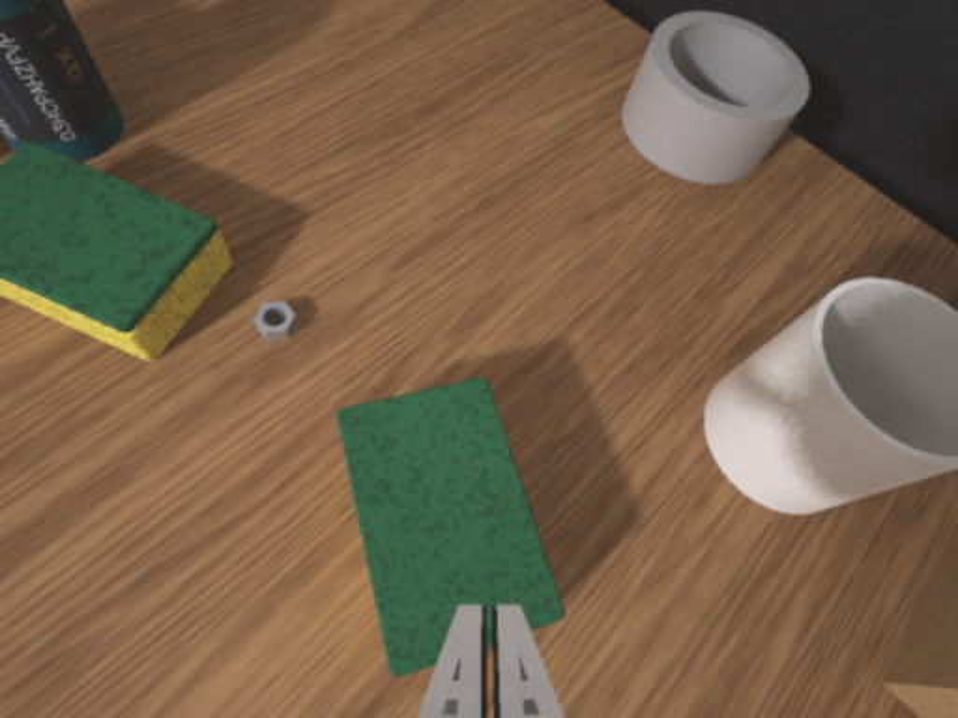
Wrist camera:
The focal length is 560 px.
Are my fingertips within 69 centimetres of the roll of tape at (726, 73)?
yes
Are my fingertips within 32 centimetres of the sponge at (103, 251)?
yes
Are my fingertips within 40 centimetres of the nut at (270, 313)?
yes
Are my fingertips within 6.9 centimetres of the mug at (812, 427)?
no
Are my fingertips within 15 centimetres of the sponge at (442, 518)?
yes
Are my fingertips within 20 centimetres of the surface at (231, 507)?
yes
